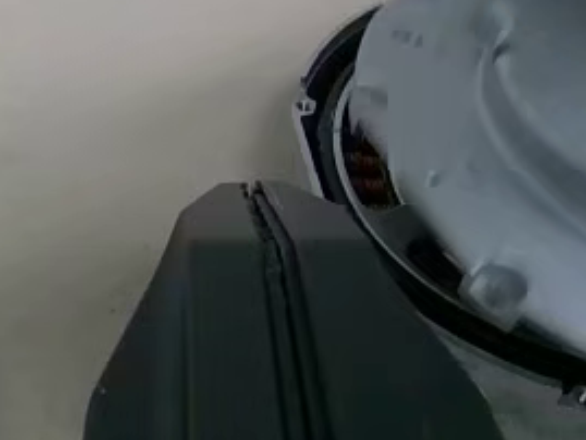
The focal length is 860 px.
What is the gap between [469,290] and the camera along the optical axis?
10.5cm

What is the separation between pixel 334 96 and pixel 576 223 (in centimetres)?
4.8

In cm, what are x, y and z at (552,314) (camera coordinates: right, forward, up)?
(2.9, 10.4, -1.1)

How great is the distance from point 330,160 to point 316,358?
0.236 ft

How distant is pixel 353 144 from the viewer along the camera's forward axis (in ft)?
0.43

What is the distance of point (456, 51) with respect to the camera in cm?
13.0

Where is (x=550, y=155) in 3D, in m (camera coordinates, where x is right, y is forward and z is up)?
(0.032, 0.113, 0.008)

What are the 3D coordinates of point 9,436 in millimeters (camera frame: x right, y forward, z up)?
(-43, 129, -33)

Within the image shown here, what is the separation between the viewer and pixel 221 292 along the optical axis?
2.71 inches

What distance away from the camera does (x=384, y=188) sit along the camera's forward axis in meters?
0.12

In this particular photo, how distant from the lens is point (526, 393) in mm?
110

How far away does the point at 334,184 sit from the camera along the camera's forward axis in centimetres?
13.0

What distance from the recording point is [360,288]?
72 millimetres

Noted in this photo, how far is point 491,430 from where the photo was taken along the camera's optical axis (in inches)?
2.60
